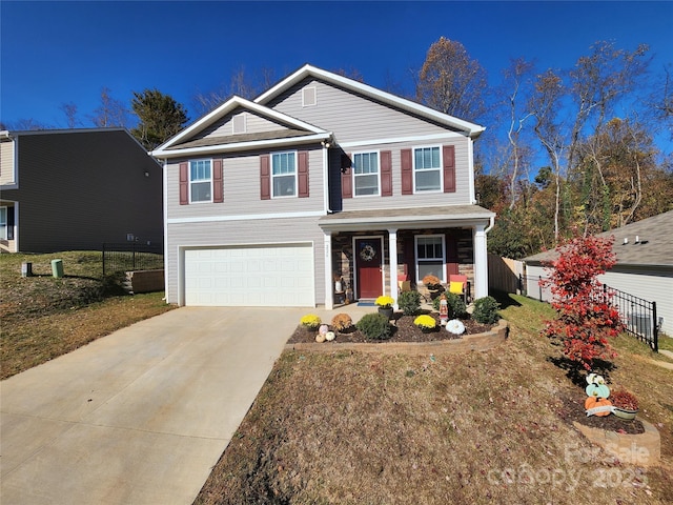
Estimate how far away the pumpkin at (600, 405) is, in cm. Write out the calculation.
Endpoints: (583, 405), (612, 405)
Actual span ≈ 40.0 cm
Span in pixels = 612 − 583 = 29 px
Focal length ≈ 310 px
Distance from the camera = focal length × actual span / span in pixels = 310 × 40.0 / 29 = 427.6 cm
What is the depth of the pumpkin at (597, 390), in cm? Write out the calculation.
Endpoints: (585, 389), (610, 392)
Actual span ≈ 35.9 cm
Span in pixels = √((610 − 585)² + (392 − 389)²) = 25 px
Distance from the camera = focal length × actual span / span in pixels = 310 × 35.9 / 25 = 445.2 cm
